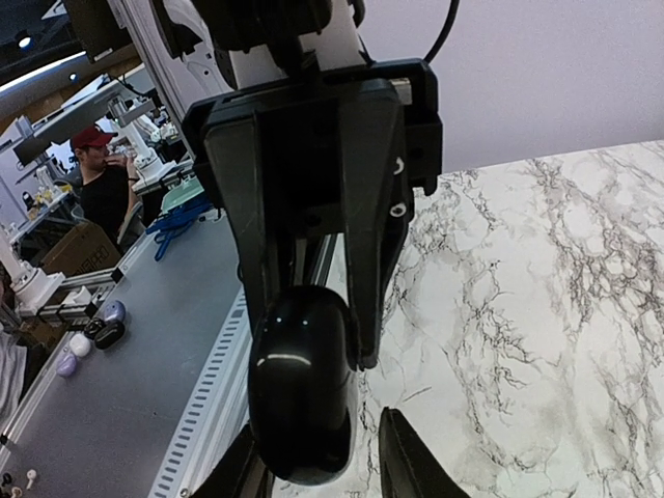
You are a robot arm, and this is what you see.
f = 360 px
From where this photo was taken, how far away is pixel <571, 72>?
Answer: About 0.486 metres.
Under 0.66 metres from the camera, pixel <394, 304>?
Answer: yes
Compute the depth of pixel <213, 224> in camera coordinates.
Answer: It's about 0.758 metres away.
